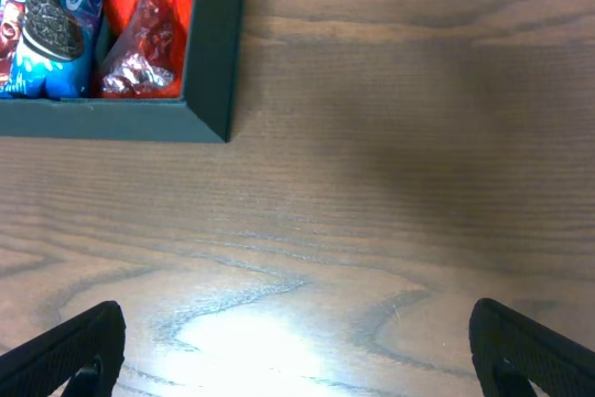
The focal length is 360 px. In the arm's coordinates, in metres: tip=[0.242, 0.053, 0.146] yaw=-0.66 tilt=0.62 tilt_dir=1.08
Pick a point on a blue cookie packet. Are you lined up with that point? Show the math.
Blue cookie packet: pixel (51, 65)
Going straight down, the gripper lands at: (321, 288)
Gap right in the image ≈ -0.160 m
Gap up in the image ≈ 0.136 m
Image right, in the arm's axes = (cos(yaw), sin(yaw)) = (cos(-0.66), sin(-0.66)) = (0.790, -0.613)
Image up, in the arm's axes = (-sin(yaw), cos(yaw)) = (0.613, 0.790)
Move = gap right × image right + gap up × image up = -0.160 × (0.790, -0.613) + 0.136 × (0.613, 0.790) = (-0.043, 0.206) m
New position = tip + move = (0.242, 0.053) + (-0.043, 0.206) = (0.199, 0.259) m
Length of the move = √((-0.043)² + 0.206²) = 0.210 m
Lined up (within 0.02 m)? 0.210 ≥ 0.02, so no
